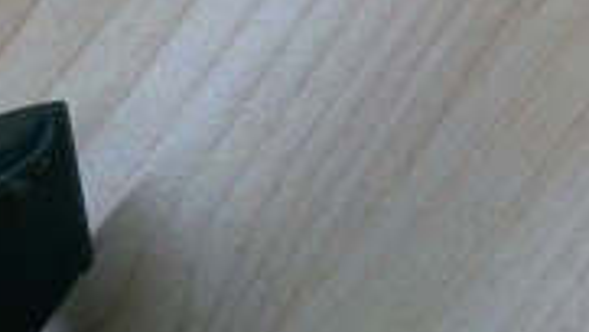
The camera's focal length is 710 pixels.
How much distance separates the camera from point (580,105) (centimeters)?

9.9 cm

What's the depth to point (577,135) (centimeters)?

9.7 cm

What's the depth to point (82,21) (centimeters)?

11.2 cm

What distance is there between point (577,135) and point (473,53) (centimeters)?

2.0 cm

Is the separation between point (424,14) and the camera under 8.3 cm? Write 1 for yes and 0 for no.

0

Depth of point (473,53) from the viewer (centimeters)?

10.3 cm

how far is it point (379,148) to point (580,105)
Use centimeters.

3.0 cm

